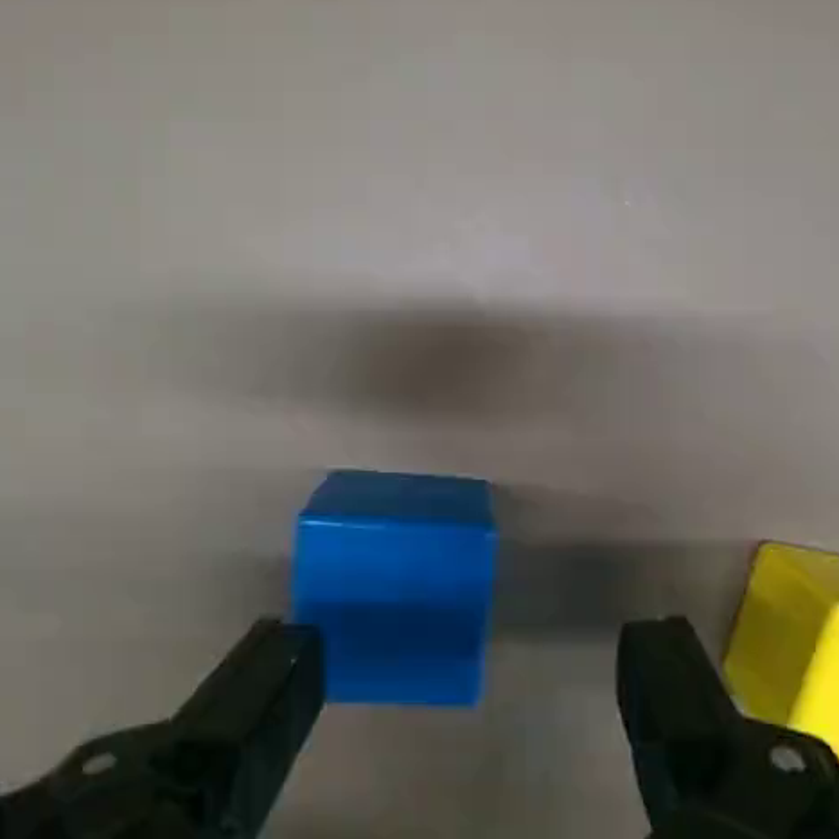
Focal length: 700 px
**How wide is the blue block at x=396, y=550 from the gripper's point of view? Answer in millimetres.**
About 49 millimetres

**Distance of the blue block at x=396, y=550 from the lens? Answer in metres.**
About 0.170 metres

